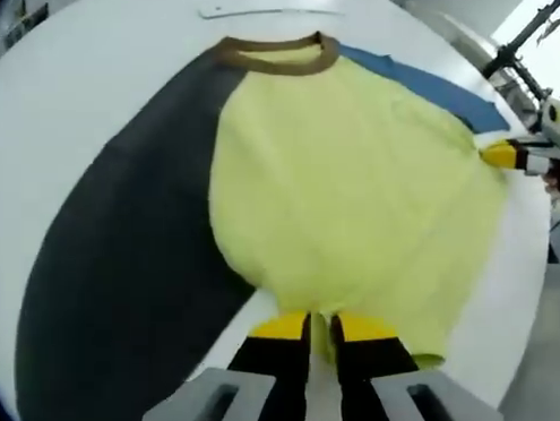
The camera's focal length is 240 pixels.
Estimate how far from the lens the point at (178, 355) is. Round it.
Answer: 10 cm
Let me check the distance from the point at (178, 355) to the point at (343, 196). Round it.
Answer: 14 cm
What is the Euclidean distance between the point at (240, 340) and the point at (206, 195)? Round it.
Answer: 8 cm
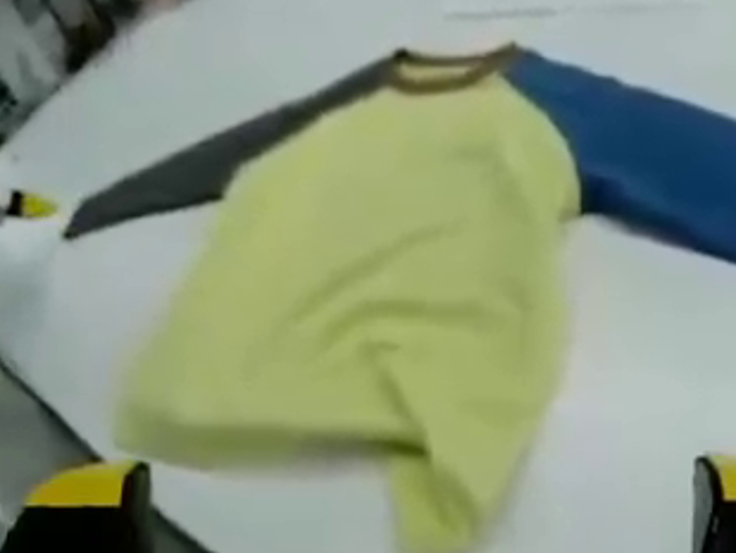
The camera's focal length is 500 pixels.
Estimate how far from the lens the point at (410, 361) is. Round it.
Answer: 26 cm
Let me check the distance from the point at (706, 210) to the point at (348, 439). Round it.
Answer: 23 cm
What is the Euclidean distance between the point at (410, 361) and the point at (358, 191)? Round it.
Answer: 16 cm
